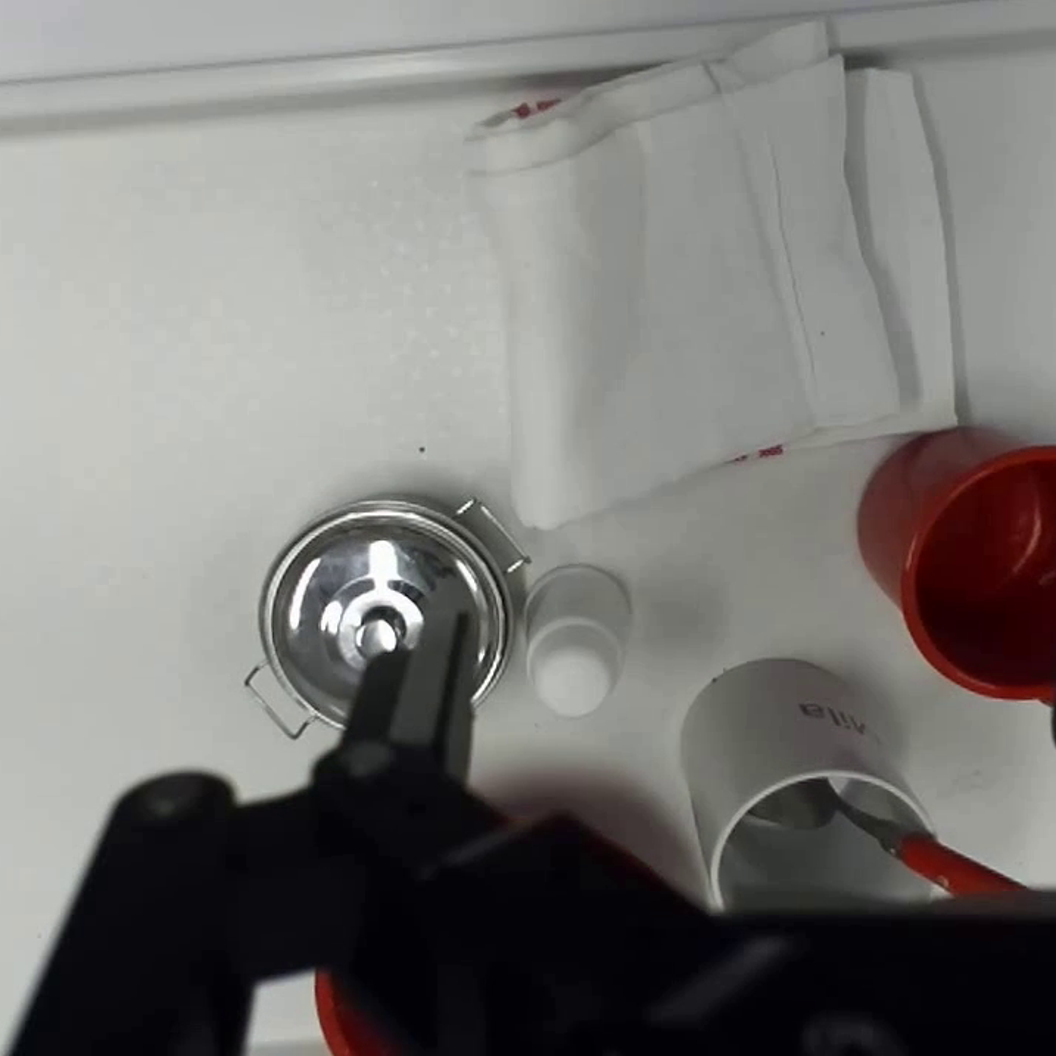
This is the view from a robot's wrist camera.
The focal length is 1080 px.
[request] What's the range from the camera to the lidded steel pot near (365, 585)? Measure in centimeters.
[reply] That's 41.7 cm.
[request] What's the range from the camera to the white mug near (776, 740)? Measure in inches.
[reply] Looks like 15.8 in.
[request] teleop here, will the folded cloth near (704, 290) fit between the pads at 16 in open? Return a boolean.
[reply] true
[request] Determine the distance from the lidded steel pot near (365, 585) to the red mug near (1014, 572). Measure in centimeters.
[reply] Roughly 26.4 cm.
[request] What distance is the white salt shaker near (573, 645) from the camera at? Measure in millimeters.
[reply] 396 mm.
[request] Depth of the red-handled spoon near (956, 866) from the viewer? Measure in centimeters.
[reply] Approximately 36.7 cm.
